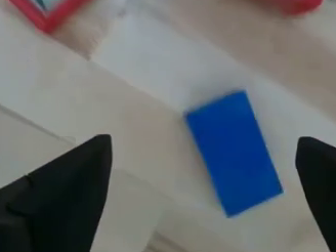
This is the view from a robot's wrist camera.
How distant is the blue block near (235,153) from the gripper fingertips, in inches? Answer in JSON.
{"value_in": 2.7}
